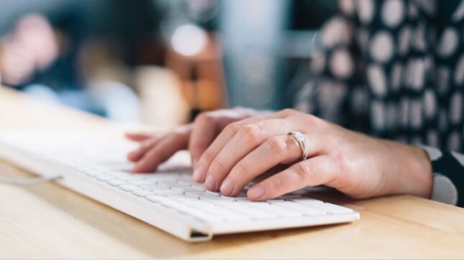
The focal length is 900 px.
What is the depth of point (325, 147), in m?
0.59
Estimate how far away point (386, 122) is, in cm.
86.3
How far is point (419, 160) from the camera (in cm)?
64.8
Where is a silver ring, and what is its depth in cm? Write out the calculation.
Position in the image: (301, 143)
Endpoints: (295, 131), (307, 158)
Apparent size = √((307 - 295)² + (158 - 131)²) = 30 px
Actual size ≈ 1.9 cm
Depth = focal length · actual size / apparent size = 900 · 1.9 / 30 = 57.0 cm
